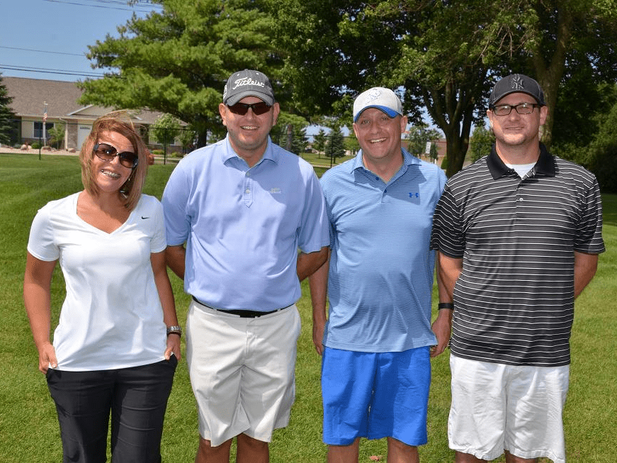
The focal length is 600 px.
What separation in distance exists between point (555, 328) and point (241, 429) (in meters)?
1.90

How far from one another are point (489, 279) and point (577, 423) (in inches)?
113

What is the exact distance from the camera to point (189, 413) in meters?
5.27

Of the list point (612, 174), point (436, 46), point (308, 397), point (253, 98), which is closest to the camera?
point (253, 98)

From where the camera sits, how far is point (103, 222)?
295 centimetres

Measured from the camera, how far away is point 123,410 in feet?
9.69

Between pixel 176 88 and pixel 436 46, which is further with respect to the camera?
pixel 176 88

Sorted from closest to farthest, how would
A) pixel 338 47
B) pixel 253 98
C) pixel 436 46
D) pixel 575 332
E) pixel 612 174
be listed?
pixel 253 98 → pixel 575 332 → pixel 436 46 → pixel 338 47 → pixel 612 174

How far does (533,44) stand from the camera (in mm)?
17716

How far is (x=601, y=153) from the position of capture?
4564 cm

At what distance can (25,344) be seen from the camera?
6.68 metres

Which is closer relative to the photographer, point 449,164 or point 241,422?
point 241,422

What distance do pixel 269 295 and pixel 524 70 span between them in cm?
2557

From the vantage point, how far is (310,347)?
7.06 meters

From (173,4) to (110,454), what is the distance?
34.3 metres

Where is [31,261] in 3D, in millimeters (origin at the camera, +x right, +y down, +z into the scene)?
(-1364, 147, 2978)

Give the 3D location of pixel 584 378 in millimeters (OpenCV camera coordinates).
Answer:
(2925, 1560, 6313)

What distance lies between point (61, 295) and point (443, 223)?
22.1 feet

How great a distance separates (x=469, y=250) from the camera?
334 centimetres

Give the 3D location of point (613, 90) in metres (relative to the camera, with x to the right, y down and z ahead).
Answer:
(15.80, -7.31, 30.91)

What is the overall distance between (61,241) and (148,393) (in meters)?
0.85

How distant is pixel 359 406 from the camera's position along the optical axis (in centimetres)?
360

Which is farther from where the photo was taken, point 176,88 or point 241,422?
point 176,88
